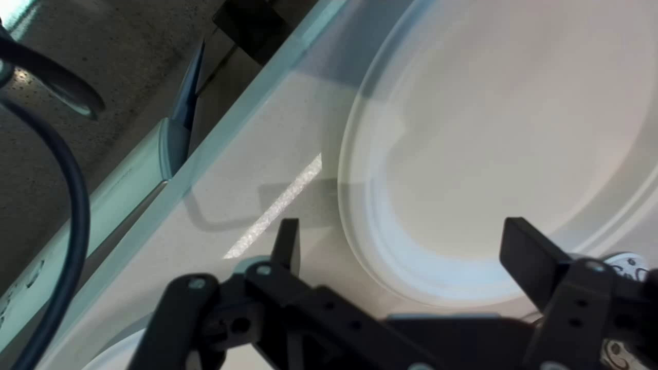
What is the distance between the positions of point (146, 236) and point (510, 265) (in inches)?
6.61

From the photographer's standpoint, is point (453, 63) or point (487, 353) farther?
point (453, 63)

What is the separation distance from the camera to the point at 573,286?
9.9 centimetres

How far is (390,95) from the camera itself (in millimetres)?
161

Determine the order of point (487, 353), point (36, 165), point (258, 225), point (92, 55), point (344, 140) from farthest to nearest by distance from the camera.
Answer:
1. point (36, 165)
2. point (92, 55)
3. point (258, 225)
4. point (344, 140)
5. point (487, 353)

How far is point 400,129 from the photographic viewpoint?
0.19 meters

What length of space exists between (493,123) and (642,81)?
9.3 cm

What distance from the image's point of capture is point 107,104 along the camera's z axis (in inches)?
36.64

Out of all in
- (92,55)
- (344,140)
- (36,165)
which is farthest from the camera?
(36,165)

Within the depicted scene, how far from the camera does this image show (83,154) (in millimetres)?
978

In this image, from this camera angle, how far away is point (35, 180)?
0.99 metres

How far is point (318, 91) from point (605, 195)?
211 mm

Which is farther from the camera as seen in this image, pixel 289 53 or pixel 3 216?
pixel 3 216

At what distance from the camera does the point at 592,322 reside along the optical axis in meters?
0.09

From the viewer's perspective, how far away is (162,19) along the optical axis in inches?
34.40

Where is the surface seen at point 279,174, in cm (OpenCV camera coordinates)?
(-2.6, -0.6, 18.6)

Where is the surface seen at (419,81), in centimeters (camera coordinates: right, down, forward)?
(4.2, -5.1, 18.0)

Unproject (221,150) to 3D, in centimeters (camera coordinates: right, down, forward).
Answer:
(-5.1, -1.7, 17.5)

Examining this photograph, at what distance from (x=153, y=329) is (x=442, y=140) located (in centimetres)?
16.1

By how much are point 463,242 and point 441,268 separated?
0.02 m

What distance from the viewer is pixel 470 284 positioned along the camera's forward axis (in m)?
0.26

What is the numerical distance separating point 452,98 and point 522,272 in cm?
9.1

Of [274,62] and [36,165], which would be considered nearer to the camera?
[274,62]
